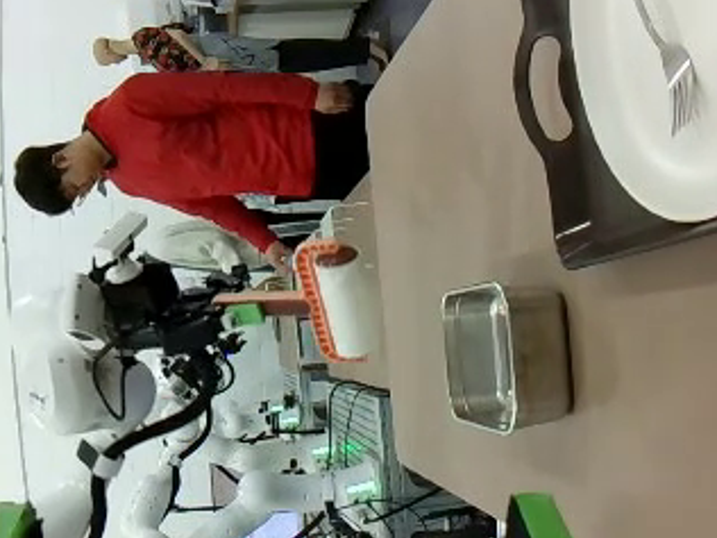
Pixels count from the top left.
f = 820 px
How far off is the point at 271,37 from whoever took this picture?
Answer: 5594 millimeters
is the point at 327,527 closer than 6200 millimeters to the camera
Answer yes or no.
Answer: yes
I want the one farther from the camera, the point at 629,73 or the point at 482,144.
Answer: the point at 482,144
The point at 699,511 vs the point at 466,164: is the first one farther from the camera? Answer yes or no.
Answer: no
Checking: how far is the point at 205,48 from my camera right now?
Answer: 5164 millimeters
